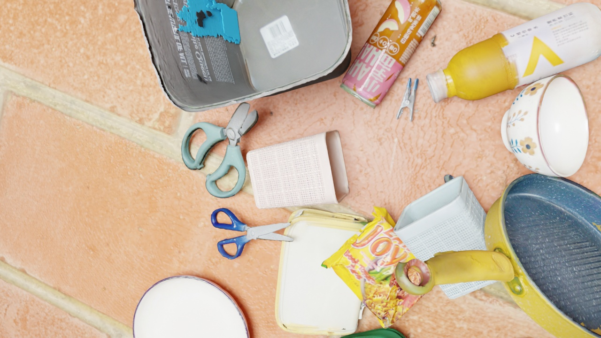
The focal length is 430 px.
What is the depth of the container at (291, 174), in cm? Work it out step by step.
Opposite edges: (251, 182), (344, 163)
True size ≈ 12.7 cm
Apparent size = √((344 − 251)² + (182 − 163)²) = 95 px
Depth = focal length × true size / apparent size = 430 × 12.7 / 95 = 57.5 cm
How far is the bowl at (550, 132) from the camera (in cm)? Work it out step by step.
Opposite edges: (556, 74), (556, 176)
True size ≈ 11.9 cm
Apparent size = 176 − 74 = 102 px
Depth = focal length × true size / apparent size = 430 × 11.9 / 102 = 50.2 cm
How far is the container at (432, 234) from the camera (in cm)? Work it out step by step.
Opposite edges: (423, 195), (481, 288)
True size ≈ 13.3 cm
Apparent size = √((481 − 423)² + (288 − 195)²) = 110 px
Depth = focal length × true size / apparent size = 430 × 13.3 / 110 = 52.0 cm
